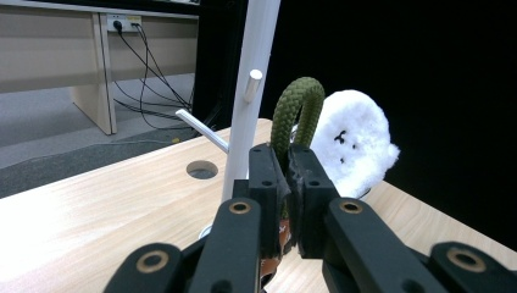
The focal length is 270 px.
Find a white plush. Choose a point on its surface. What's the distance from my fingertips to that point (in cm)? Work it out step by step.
Where the fingertips would meet: pixel (280, 164), depth ≈ 11.4 cm
White plush: pixel (356, 154), depth ≈ 33.3 cm
Ahead = object depth − fingertip depth = 33.3 − 11.4 = 21.9 cm
Right of the fingertips ≈ 11.4 cm
Down from the fingertips ≈ 0.2 cm
Distance = √(ahead² + right² + down²) = √(21.9² + 11.4² + 0.2²) = 24.7 cm
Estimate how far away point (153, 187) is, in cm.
36.2
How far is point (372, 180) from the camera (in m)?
0.329
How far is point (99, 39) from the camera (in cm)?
128.4
